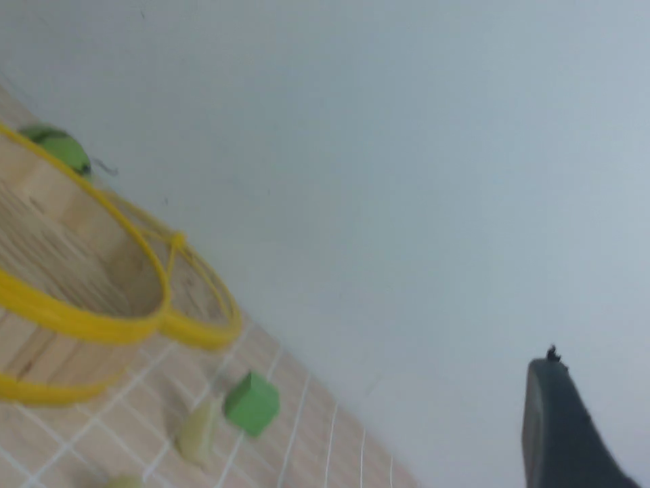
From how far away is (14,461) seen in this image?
34.1 centimetres

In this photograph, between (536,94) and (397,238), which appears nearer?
(536,94)

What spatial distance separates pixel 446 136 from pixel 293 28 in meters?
0.217

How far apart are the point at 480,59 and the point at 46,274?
501 millimetres

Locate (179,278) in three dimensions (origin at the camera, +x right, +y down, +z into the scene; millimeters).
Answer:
(-145, 35, 631)

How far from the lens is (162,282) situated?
0.499 metres

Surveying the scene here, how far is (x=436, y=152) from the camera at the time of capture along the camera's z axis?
72.8cm

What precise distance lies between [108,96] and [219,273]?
0.815ft

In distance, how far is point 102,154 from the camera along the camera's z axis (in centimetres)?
78.0

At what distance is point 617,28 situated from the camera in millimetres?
660

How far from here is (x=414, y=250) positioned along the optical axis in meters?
0.755

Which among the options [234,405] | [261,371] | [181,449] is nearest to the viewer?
[181,449]

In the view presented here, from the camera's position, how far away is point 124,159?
2.554ft

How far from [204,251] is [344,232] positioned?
0.179 metres

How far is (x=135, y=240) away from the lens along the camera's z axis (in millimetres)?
534

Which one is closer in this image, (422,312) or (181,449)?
(181,449)

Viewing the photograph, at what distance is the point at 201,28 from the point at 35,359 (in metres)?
0.482

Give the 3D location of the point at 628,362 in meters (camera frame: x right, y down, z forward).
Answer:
(0.379, 0.148, 0.741)

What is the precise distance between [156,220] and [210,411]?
30.7cm

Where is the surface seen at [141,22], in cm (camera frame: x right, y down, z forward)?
(-21.2, -25.8, 74.3)

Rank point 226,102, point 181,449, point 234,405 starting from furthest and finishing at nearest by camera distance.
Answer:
point 226,102
point 234,405
point 181,449

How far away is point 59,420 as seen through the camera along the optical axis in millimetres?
393

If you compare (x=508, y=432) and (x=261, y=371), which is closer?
(x=261, y=371)
